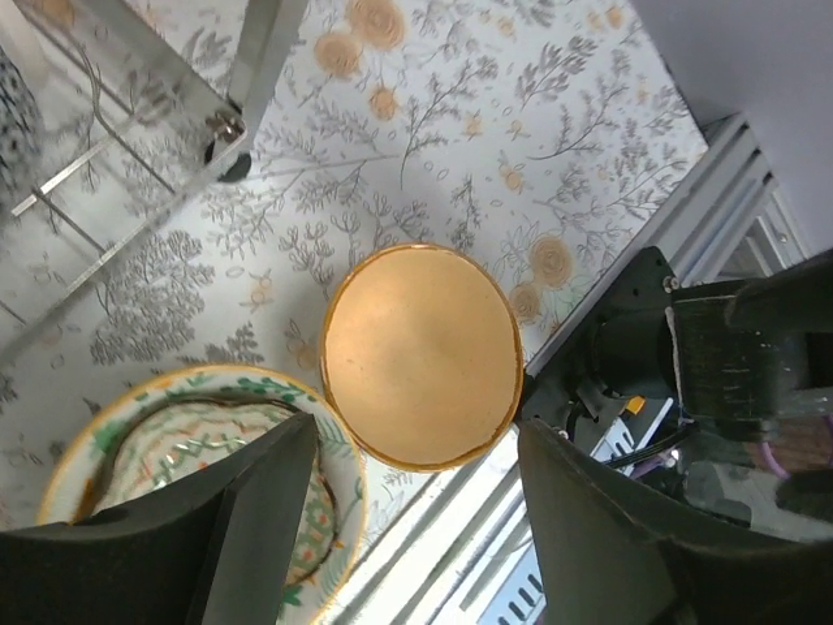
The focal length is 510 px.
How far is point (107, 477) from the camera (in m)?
0.195
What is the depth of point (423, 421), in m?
0.268
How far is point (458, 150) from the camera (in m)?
0.338
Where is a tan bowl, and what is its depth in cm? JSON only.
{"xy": [423, 354], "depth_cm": 28.8}
